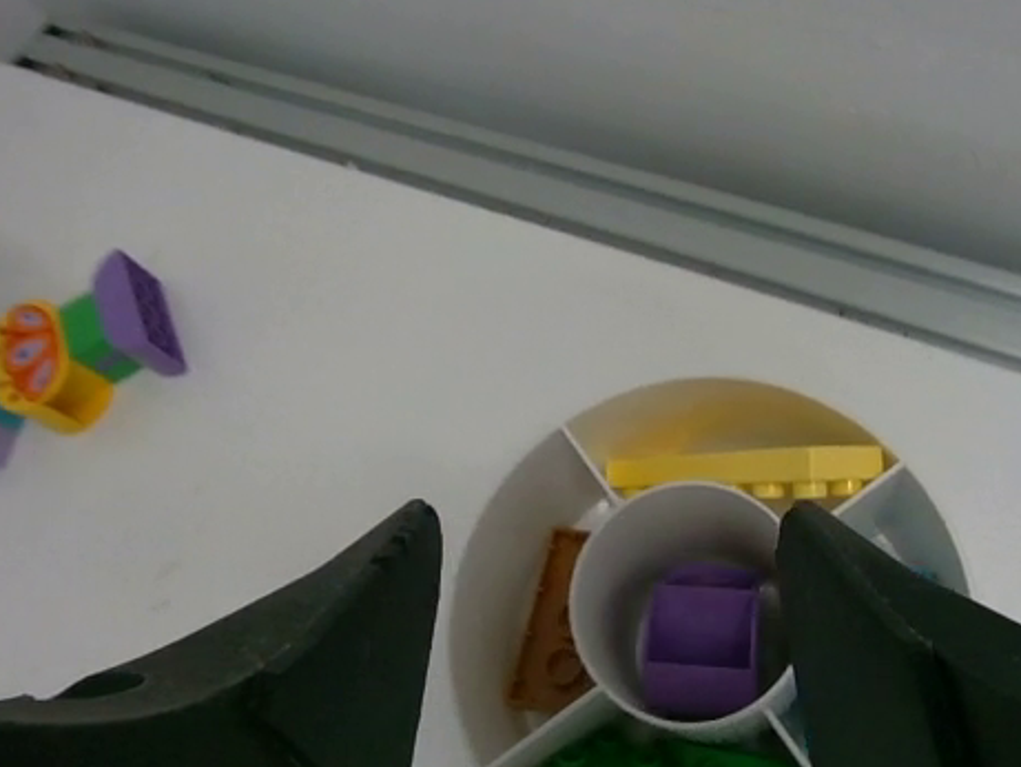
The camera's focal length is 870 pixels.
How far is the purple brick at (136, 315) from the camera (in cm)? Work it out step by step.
Real span ≈ 3.4 cm
Endpoints: (103, 326), (167, 306)
Apparent span = √((167 - 103)² + (326 - 306)²) = 67 px
Distance from the camera = focal length × real span / apparent span = 870 × 3.4 / 67 = 44.1 cm
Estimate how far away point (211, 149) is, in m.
0.490
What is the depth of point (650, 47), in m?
0.398
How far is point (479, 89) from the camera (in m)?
0.480
